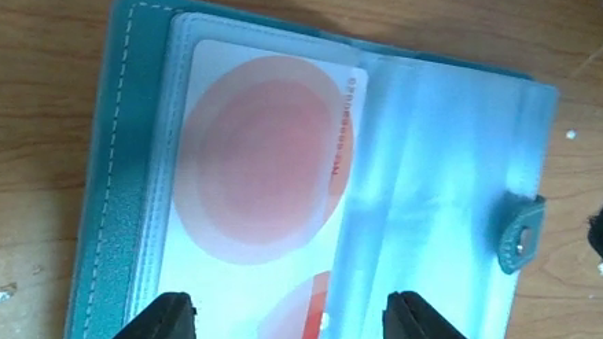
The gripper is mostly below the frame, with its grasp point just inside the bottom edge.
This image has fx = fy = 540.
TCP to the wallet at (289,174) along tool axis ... 0.048 m
